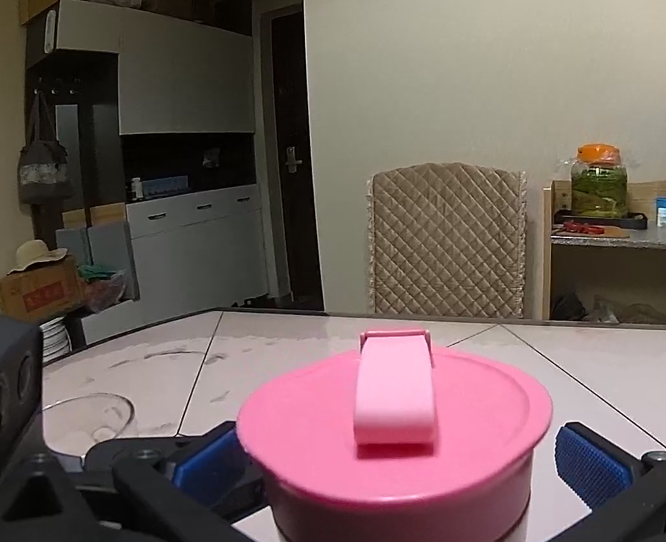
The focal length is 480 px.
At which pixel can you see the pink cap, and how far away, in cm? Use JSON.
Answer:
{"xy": [393, 447], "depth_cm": 10.6}

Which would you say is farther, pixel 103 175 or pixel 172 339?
pixel 103 175

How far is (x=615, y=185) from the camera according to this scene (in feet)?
3.301

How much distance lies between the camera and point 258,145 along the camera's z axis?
320.5cm

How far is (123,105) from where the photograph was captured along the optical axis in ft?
7.310

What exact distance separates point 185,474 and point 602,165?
117.2 cm

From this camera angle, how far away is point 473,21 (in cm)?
120.9

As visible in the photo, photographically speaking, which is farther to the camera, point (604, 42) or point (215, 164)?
point (215, 164)

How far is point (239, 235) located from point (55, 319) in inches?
54.48

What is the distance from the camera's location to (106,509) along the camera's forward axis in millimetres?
81

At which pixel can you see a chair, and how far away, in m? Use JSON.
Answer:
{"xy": [447, 240], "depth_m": 1.219}

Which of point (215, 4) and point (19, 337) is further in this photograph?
point (215, 4)

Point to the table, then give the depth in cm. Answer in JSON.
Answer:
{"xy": [657, 382], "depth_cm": 37.5}

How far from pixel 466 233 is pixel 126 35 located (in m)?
2.089

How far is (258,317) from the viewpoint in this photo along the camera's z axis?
716 millimetres

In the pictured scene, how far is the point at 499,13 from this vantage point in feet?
3.833

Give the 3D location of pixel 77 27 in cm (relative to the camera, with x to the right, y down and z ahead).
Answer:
(-127.7, -119.0, 188.8)

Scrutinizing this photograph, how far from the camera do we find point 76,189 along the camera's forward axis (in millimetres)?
2304

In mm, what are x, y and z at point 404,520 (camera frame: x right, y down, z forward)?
(14, 52, 90)

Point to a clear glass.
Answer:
(89, 414)

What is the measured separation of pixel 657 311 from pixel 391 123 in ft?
3.042
